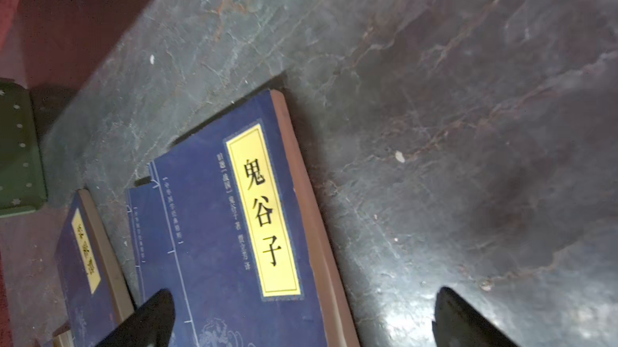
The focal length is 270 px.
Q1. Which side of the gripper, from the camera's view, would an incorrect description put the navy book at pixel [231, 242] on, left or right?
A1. right

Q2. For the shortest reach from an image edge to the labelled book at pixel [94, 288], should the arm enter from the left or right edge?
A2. left

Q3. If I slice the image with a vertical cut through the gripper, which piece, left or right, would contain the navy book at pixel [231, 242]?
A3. left

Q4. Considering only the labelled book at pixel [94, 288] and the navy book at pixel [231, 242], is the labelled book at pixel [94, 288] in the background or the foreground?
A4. the background

